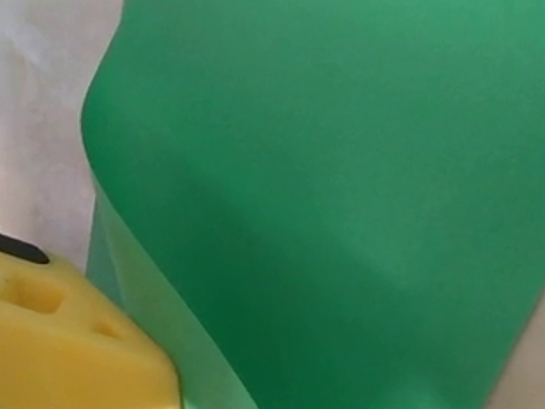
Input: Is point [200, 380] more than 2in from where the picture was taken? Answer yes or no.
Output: yes
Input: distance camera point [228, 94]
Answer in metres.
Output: Close to 0.122m.
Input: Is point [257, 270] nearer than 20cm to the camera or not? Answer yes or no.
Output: yes
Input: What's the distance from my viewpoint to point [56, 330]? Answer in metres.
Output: Roughly 0.107m from the viewpoint.
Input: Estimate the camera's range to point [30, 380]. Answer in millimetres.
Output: Around 105mm.
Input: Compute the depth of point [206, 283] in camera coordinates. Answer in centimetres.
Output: It's about 13.4cm away.
